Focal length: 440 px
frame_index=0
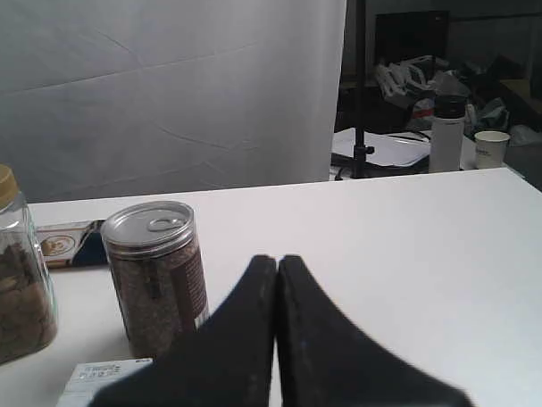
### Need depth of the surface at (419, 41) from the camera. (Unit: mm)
3382 mm

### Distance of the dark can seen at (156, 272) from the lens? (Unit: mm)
350 mm

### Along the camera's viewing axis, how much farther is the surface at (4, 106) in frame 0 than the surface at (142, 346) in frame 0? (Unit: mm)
605 mm

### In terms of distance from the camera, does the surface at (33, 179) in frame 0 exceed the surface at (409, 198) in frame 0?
yes

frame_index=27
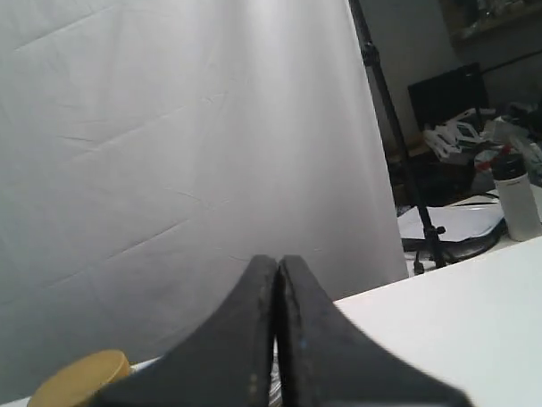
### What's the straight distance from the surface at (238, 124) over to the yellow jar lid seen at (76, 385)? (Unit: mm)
702 mm

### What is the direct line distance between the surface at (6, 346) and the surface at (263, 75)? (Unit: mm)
968 mm

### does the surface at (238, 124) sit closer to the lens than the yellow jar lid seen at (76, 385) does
no

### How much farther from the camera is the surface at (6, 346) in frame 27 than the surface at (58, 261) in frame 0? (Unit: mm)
648 mm

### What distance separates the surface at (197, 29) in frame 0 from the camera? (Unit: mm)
932 mm

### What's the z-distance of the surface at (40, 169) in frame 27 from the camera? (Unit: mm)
1073 mm

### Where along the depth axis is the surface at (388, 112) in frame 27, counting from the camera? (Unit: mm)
1047 mm

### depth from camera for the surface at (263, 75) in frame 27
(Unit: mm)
996 mm

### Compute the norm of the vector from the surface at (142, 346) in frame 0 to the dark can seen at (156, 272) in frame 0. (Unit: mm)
80 mm

